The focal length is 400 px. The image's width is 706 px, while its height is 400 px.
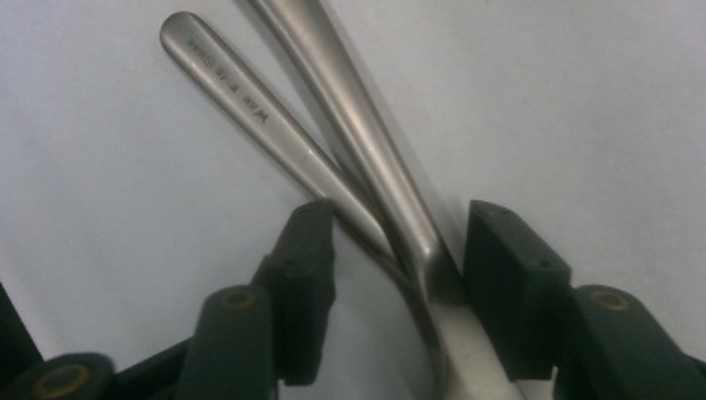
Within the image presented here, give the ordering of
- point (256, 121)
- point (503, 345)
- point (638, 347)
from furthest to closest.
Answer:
point (256, 121)
point (503, 345)
point (638, 347)

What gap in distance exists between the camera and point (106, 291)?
11.1cm

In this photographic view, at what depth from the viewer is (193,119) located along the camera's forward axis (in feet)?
0.364

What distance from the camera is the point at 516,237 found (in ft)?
0.246

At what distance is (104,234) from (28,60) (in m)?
0.051

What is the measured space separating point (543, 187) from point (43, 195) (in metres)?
0.138

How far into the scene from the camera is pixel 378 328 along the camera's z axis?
11.1 cm

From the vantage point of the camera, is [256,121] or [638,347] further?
[256,121]

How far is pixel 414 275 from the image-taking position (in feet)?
0.338

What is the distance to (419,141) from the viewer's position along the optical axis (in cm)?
11.1

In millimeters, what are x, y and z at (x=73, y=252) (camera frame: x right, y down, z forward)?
(-76, 14, 111)

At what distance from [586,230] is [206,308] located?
0.101 m

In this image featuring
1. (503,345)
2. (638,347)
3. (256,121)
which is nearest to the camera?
(638,347)

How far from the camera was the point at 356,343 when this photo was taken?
4.38 inches

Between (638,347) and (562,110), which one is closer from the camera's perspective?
(638,347)

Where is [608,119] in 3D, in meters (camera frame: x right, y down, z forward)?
(0.072, -0.023, 0.111)

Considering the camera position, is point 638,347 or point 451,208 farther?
point 451,208

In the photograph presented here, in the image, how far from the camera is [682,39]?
111mm

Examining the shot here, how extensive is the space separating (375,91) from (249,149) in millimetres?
38

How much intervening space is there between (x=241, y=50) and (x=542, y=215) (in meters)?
0.095

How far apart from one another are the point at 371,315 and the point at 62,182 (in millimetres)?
92

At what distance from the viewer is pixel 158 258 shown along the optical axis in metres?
0.111

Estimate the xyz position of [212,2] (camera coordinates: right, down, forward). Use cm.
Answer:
(-3.8, -5.4, 11.1)
